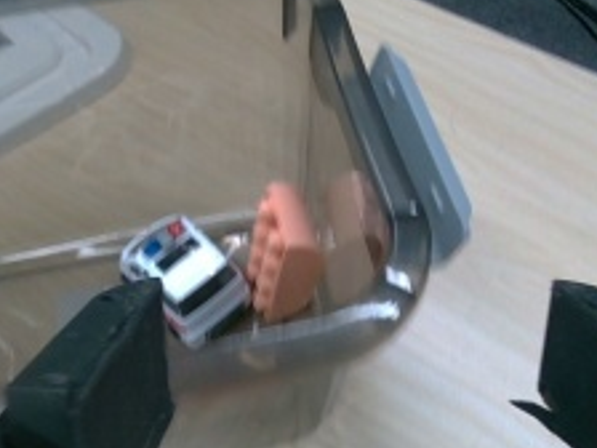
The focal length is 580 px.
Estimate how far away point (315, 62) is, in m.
0.206
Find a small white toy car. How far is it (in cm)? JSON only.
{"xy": [171, 254], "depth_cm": 25.1}
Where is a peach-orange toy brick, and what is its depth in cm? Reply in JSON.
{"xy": [286, 257], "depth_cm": 23.9}
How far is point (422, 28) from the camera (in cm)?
39.7
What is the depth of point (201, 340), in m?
0.263
